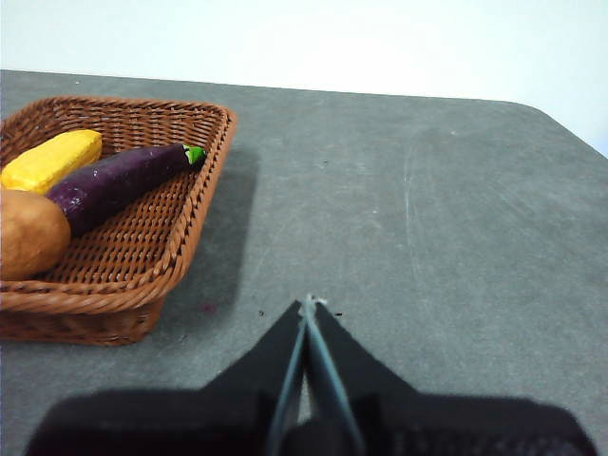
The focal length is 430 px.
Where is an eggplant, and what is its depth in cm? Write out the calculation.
Pixel: (119, 183)
Edges: (115, 153), (139, 197)
Size in the image = √((139 - 115)² + (197 - 153)²) = 50 px
True size ≈ 3.9 cm
Distance from the camera = focal length × true size / size in the image = 430 × 3.9 / 50 = 33.5 cm
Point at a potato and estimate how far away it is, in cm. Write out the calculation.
Pixel: (28, 233)
Edges: (35, 193), (35, 274)
Size in the image = 274 - 193 = 81 px
True size ≈ 5.0 cm
Distance from the camera = focal length × true size / size in the image = 430 × 5.0 / 81 = 26.5 cm
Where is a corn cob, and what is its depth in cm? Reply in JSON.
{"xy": [50, 160], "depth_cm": 33.1}
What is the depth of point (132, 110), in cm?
41.8
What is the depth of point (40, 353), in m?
0.247
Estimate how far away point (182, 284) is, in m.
0.303
